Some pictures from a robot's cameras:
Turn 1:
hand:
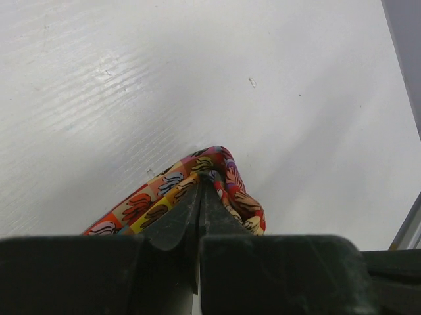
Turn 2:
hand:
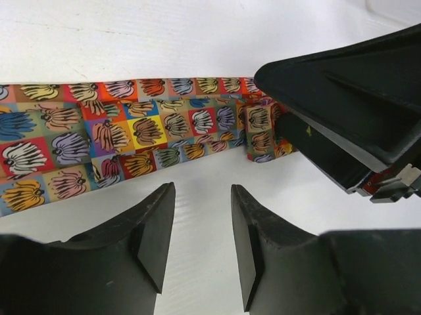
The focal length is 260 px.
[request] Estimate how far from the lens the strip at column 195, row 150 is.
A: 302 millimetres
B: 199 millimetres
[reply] B
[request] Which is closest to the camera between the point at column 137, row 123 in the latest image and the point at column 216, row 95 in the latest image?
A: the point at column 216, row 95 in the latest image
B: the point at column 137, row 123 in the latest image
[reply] B
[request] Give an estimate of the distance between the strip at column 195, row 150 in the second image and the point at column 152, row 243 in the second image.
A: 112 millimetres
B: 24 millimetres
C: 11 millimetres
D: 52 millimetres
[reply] A
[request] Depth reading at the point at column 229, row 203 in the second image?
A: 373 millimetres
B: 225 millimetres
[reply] B
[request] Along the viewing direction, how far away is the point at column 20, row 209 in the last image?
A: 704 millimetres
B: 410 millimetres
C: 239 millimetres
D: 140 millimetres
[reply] D
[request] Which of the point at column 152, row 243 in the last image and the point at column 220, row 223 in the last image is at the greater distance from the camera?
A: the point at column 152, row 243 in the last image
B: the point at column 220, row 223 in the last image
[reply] B
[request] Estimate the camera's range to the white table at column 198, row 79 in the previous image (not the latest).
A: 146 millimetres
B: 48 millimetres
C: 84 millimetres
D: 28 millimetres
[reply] A
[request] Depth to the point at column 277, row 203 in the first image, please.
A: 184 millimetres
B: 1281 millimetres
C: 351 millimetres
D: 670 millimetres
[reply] A
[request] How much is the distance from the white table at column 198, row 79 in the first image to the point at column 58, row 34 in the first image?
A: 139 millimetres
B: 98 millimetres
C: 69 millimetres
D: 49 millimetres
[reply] C
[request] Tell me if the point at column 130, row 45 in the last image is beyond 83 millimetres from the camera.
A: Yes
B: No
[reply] A
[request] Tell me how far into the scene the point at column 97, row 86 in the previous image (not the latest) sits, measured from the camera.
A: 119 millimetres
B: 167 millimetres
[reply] A
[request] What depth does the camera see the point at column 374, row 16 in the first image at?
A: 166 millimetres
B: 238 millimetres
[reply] B
